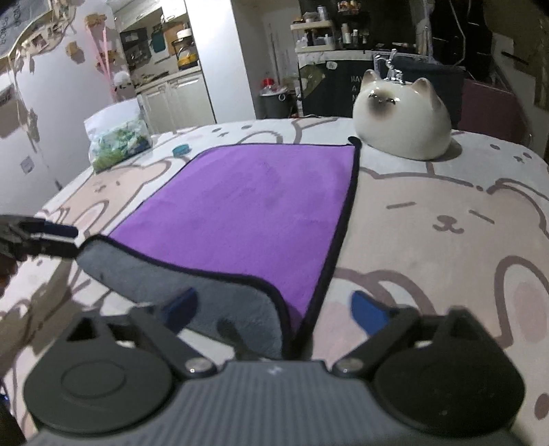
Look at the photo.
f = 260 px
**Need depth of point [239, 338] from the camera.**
16.5 centimeters.

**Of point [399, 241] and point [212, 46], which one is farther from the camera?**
Point [212, 46].

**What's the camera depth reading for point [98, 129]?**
53.1 centimeters.

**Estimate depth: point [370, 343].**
6.5 centimeters.

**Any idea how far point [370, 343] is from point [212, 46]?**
236.8 centimeters.

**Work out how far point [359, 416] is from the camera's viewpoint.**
3.9 centimeters.

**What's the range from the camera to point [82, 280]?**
25.0 centimeters.

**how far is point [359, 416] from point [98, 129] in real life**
76.7 centimeters.

